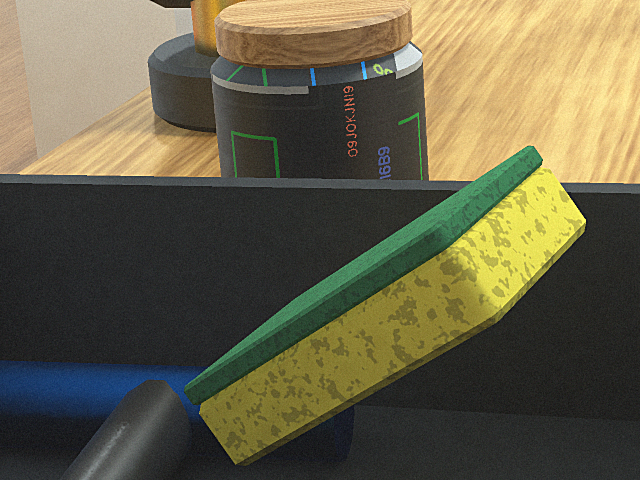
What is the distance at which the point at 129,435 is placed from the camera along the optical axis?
418 mm

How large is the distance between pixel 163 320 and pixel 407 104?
0.128m

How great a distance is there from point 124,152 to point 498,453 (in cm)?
39.0

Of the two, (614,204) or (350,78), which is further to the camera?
(350,78)

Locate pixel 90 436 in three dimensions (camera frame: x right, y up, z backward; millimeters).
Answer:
(-68, -58, -453)

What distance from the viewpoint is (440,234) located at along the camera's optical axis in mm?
341

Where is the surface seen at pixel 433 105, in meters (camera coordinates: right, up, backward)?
(0.062, 0.073, -0.829)

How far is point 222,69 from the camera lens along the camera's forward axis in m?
0.559

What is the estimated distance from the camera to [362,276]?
354mm

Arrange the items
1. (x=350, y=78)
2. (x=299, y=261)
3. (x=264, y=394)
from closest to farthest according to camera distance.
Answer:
(x=264, y=394) → (x=299, y=261) → (x=350, y=78)

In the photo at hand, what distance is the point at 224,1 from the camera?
0.806 metres

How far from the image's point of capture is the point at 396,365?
359mm

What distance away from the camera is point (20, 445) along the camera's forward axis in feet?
1.522

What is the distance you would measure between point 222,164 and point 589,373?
180mm

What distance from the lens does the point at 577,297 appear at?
44.9cm

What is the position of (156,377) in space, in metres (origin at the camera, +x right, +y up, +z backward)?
(-0.048, -0.041, -0.451)

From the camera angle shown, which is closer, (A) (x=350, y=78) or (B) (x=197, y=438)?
(B) (x=197, y=438)

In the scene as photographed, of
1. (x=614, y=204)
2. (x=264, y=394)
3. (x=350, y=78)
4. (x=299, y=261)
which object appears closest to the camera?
(x=264, y=394)

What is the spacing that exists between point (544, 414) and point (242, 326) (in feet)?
0.322

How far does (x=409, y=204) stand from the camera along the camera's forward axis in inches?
17.85

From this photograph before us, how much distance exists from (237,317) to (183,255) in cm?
2.6

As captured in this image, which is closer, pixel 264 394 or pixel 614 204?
pixel 264 394

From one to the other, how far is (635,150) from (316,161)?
23.5 cm
